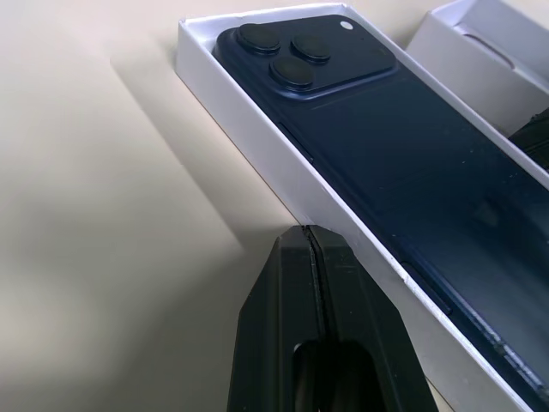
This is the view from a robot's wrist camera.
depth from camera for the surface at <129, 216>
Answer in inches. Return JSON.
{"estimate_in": 3.6}
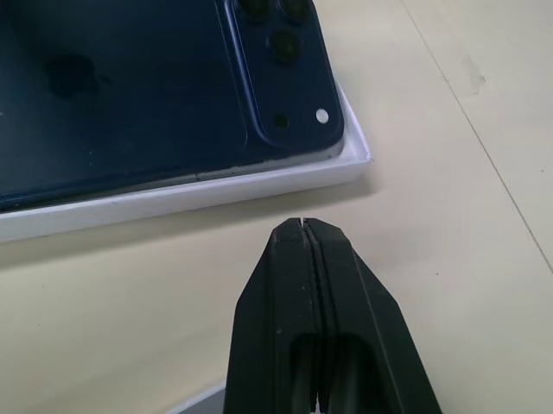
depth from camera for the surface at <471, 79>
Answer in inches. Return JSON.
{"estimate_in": 9.0}
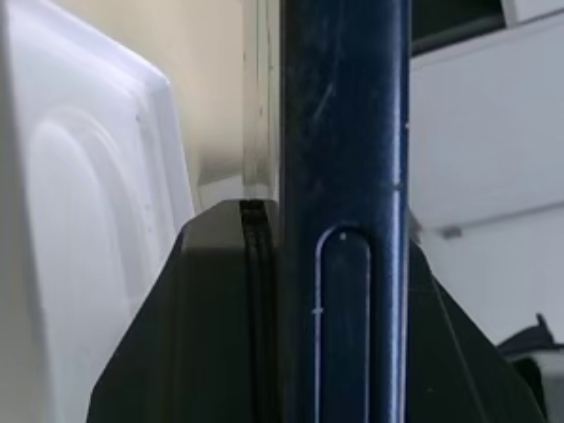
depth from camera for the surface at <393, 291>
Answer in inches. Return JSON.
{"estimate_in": 2.4}
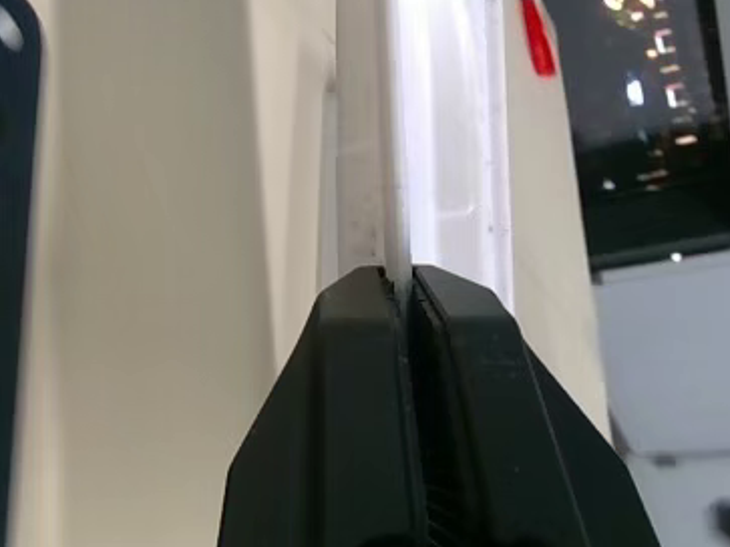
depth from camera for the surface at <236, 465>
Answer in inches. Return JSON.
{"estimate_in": 2.7}
